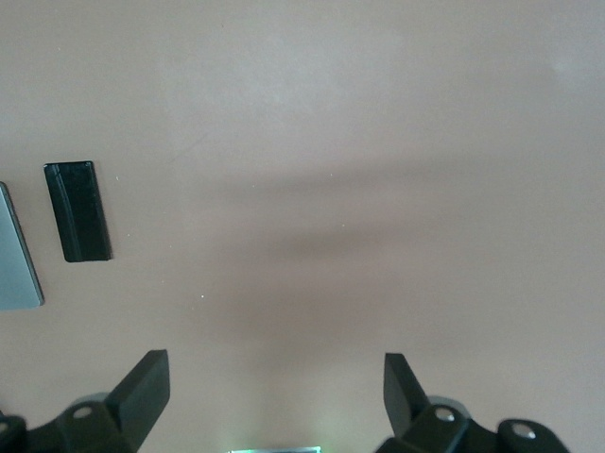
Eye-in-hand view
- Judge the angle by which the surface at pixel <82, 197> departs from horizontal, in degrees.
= 2
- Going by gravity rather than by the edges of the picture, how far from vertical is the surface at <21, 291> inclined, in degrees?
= 89
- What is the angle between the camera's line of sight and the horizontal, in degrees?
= 74
